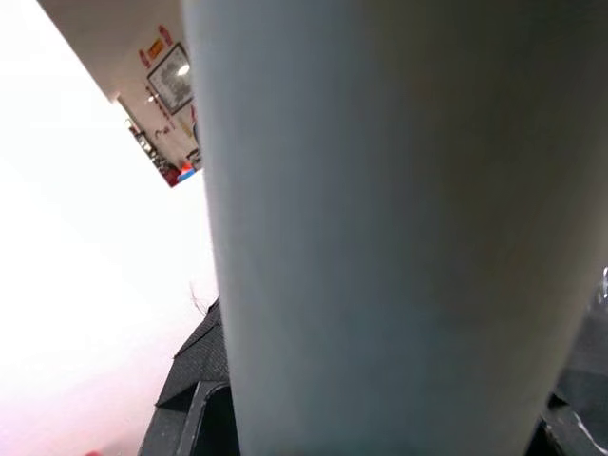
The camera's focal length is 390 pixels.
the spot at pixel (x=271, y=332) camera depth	0.06 m.
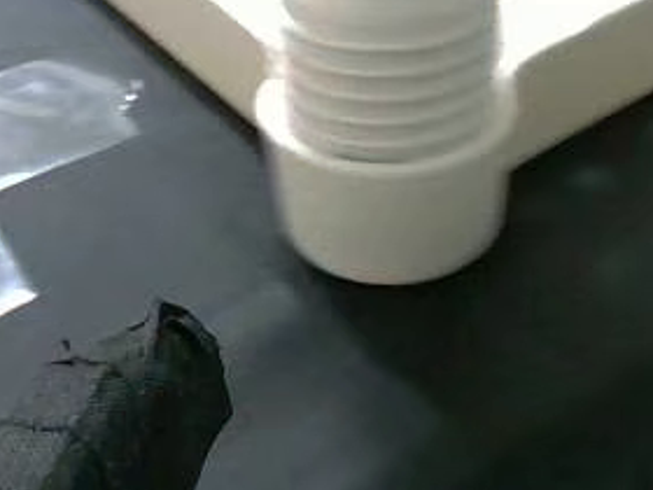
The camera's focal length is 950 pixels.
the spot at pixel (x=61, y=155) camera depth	0.23 m.
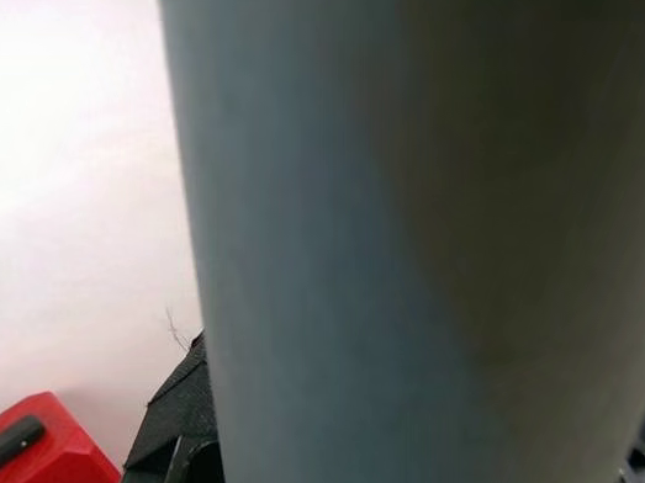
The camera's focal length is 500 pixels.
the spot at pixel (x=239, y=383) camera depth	0.06 m.
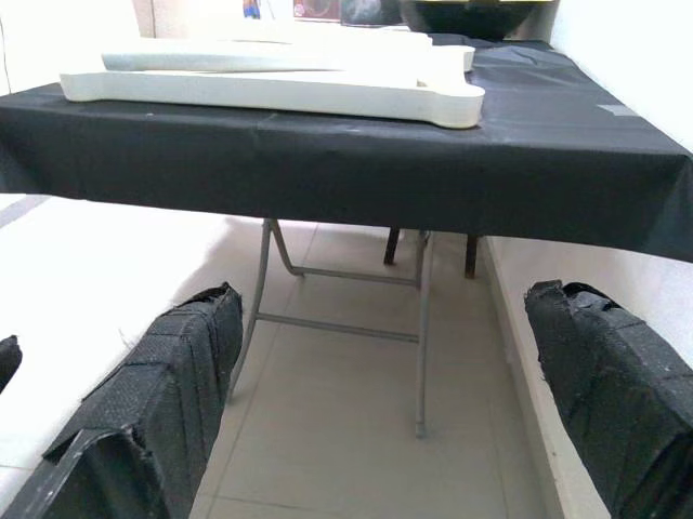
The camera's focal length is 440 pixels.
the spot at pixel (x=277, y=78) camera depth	0.54 m.
